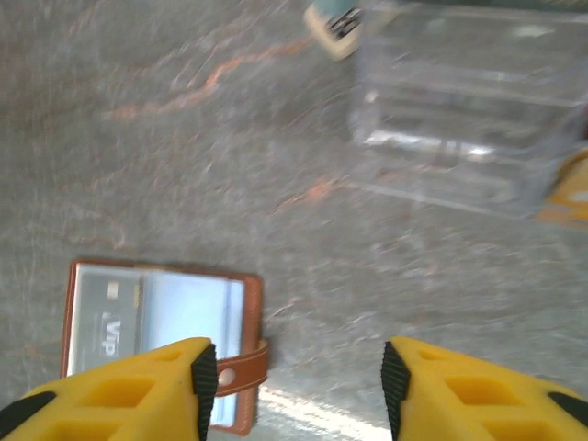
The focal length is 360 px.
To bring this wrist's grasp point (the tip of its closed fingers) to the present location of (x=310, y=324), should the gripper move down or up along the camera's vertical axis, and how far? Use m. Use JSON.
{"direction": "down", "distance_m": 0.034}

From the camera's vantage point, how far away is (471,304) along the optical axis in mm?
208

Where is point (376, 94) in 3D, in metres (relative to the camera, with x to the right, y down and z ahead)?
(0.050, -0.078, 0.227)

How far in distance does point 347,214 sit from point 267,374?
0.119 metres

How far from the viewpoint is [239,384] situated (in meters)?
0.210

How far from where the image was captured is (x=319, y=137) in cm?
23.6

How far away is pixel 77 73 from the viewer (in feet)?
0.957

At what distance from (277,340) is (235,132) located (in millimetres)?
145

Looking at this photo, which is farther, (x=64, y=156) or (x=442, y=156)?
(x=64, y=156)

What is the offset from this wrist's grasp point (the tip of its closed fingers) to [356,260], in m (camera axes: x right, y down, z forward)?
(0.036, -0.008, 0.133)

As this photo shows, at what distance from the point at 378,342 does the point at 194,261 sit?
136mm

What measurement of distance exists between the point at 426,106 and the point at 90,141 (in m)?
0.254

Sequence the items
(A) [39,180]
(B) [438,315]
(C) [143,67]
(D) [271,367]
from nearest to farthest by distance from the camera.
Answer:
1. (B) [438,315]
2. (D) [271,367]
3. (C) [143,67]
4. (A) [39,180]

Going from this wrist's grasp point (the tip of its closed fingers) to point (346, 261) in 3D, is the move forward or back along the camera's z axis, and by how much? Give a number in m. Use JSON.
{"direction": "forward", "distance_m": 0.134}

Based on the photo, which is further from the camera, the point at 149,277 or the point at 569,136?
the point at 149,277

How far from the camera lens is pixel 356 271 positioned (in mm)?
226

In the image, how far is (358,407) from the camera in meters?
0.222

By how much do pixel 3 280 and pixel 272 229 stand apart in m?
0.247

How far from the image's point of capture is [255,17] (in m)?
0.251

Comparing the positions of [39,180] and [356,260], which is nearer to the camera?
[356,260]

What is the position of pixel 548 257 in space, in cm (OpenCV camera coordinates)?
(14.0, 2.2, 19.8)

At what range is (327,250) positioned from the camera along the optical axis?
9.11 inches

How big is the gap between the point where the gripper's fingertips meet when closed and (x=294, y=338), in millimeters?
148

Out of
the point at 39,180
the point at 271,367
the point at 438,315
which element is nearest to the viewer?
the point at 438,315

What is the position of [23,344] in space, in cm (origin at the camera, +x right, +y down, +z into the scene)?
(-22.8, 10.5, 29.5)

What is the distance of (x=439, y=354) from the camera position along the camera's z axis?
78mm

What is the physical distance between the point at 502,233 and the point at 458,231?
0.023m
